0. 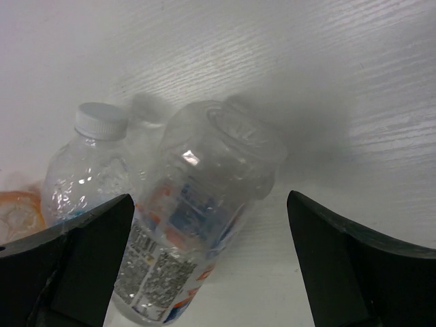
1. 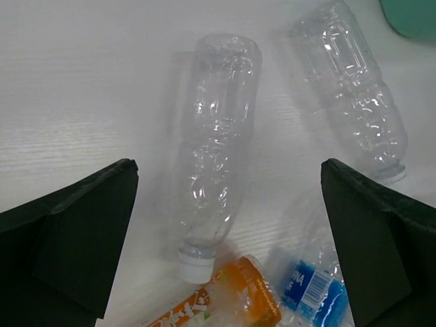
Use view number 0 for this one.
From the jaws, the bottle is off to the left as seen in the photo.
